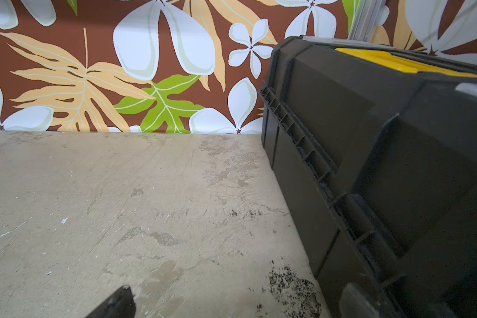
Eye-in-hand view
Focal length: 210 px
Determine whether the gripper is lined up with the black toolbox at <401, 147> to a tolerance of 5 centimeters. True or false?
False.
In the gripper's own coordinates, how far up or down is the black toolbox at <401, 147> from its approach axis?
Up by 1.9 inches.
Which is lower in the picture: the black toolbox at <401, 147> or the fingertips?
The fingertips.
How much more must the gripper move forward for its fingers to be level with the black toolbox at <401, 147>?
2.0 inches.
